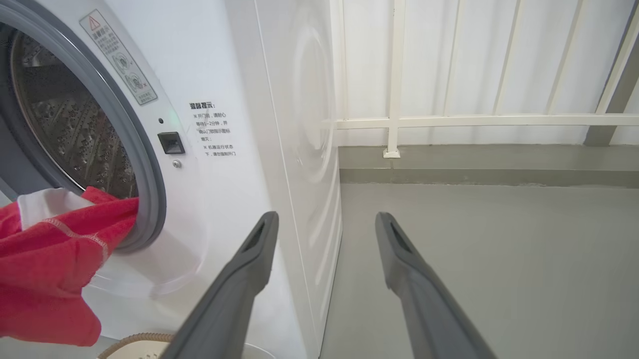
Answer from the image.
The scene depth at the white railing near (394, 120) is 42.9 inches.
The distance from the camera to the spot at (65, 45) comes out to 8.3 inches.
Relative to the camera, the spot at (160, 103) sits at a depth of 8.9 inches.
